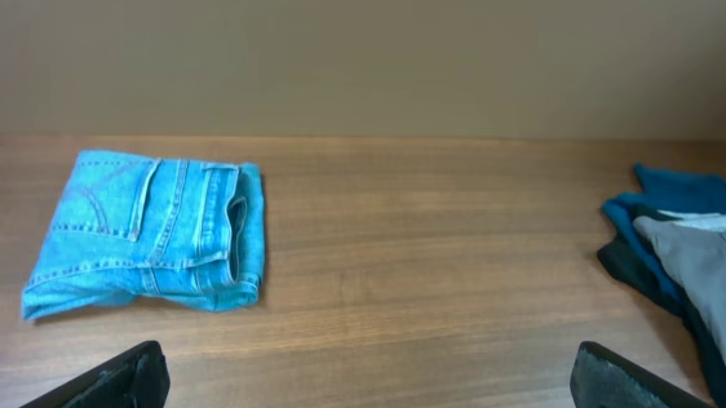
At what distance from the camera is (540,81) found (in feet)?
2.340

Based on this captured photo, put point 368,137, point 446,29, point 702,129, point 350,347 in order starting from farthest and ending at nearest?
point 702,129
point 368,137
point 446,29
point 350,347

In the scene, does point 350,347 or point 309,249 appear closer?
point 350,347

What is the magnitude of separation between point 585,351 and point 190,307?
0.486 meters

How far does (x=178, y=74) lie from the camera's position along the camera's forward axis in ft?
1.979

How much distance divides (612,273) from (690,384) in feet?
0.549

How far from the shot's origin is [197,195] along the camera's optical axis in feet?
1.755

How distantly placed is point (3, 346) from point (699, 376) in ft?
2.701

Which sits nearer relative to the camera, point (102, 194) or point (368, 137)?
point (102, 194)

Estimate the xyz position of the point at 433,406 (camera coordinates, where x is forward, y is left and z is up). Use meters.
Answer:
(0.458, -0.078, -0.225)

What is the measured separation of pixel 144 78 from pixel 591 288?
0.709 metres

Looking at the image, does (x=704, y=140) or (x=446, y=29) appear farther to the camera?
(x=704, y=140)

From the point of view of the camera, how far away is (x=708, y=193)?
76.5 cm

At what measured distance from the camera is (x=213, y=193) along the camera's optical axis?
540mm

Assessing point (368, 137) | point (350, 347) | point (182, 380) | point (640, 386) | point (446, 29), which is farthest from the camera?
point (368, 137)

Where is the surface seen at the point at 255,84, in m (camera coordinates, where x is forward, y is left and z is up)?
(0.634, 0.161, 0.178)

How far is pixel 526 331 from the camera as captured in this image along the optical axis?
0.536 metres

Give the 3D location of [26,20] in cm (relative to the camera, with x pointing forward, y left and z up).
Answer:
(52.0, 40.8, 22.3)

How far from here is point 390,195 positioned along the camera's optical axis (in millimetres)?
661

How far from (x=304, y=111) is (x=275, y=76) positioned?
0.257ft

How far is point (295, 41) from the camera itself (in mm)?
592

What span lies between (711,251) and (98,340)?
0.861 meters

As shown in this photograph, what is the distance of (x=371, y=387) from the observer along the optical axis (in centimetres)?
46.1
